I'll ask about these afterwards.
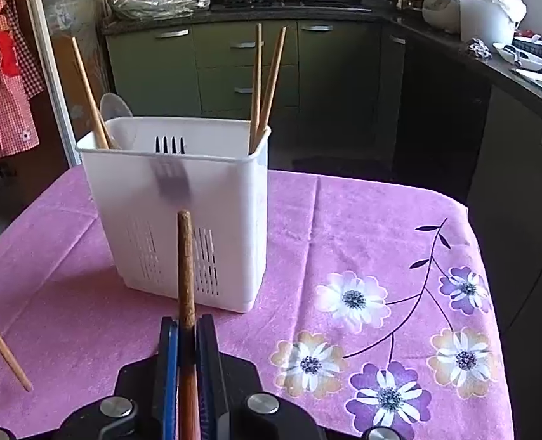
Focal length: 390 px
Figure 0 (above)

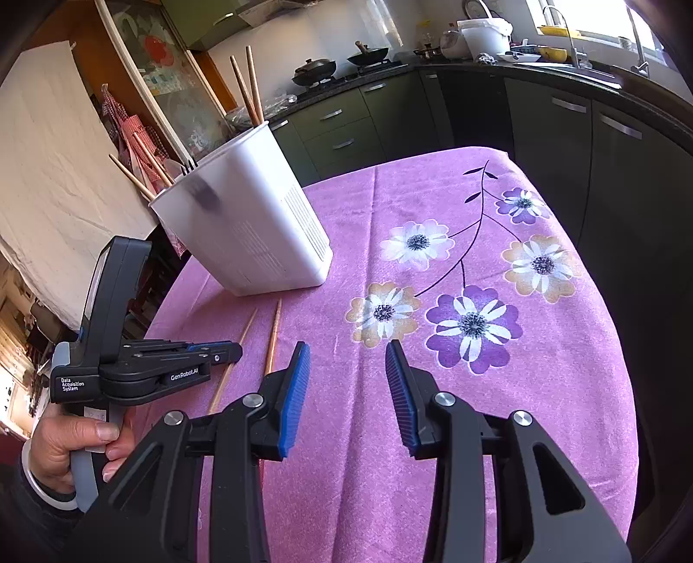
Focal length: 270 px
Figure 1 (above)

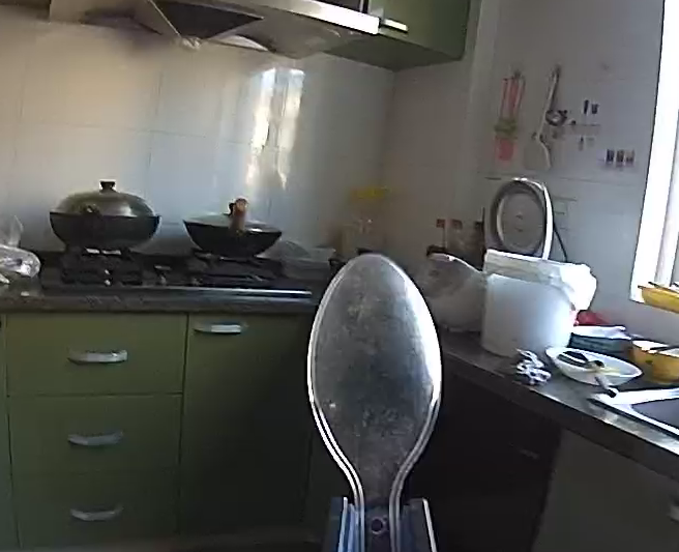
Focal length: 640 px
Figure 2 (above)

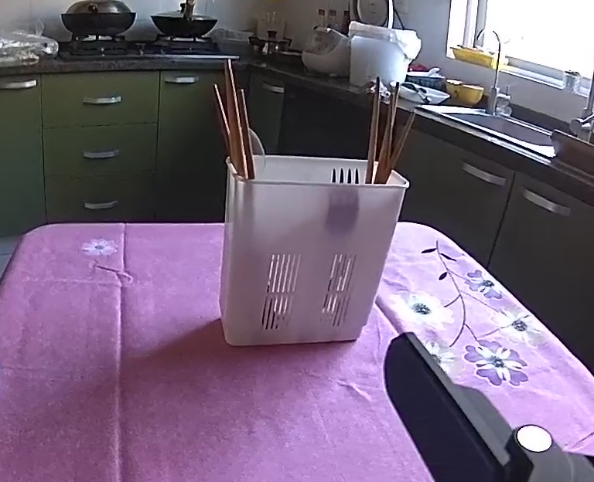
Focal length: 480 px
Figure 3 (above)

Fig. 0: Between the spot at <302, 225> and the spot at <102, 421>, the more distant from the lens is the spot at <302, 225>.
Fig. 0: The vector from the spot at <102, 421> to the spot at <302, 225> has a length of 15 in.
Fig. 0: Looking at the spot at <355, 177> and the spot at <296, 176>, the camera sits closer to the spot at <296, 176>.
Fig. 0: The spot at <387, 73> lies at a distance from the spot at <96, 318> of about 67 in.
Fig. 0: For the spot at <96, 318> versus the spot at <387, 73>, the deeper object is the spot at <387, 73>.
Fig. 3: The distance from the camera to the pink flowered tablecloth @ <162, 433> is 12 in.
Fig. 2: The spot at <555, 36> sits 71 in from the camera.
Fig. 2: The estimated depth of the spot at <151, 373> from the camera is 62 in.
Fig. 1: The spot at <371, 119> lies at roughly 57 in from the camera.
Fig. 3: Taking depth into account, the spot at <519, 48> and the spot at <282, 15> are 52 in apart.
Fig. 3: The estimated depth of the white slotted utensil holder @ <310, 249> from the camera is 15 in.
